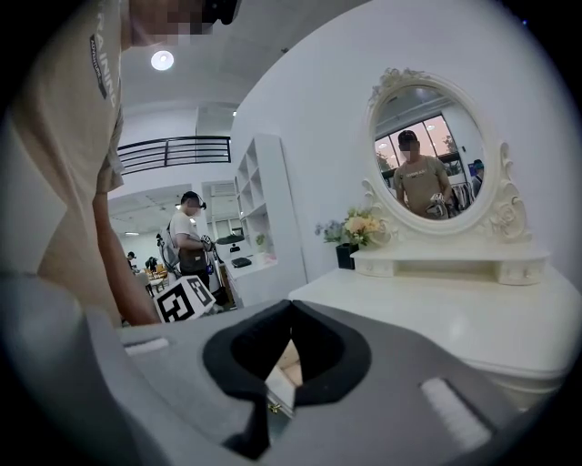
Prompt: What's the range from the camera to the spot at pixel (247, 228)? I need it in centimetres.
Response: ~167.2 cm

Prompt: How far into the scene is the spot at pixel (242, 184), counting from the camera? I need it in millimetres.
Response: ~1603 mm

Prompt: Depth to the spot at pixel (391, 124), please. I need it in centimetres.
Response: ~43.4 cm

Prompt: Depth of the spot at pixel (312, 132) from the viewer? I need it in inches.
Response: ~32.9 in

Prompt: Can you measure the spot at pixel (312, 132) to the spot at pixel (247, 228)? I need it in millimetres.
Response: ~1270 mm

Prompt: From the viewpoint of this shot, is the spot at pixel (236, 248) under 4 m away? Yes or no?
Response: yes

